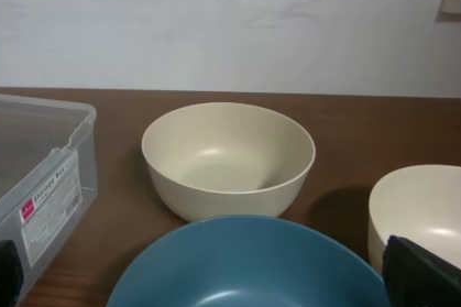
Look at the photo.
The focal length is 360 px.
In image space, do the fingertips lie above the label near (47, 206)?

No

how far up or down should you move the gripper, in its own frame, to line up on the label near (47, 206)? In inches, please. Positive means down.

3.7

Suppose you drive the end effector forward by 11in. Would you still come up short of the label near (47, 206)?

No

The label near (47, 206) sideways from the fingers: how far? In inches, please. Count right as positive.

-4.4

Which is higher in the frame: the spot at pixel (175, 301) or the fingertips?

The fingertips

